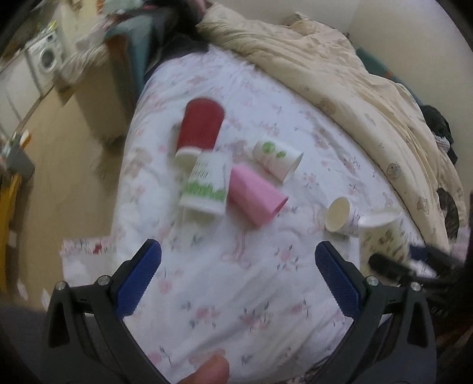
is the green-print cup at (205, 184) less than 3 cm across no
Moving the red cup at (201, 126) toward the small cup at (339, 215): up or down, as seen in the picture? down
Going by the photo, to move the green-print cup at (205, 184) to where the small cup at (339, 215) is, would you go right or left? right
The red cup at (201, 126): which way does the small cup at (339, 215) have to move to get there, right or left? left
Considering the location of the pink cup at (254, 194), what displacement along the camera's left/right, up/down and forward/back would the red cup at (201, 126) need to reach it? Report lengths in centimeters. 8.8 cm to the right, 11.8 cm down, 3.9 cm back
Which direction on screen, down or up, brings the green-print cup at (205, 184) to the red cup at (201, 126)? up
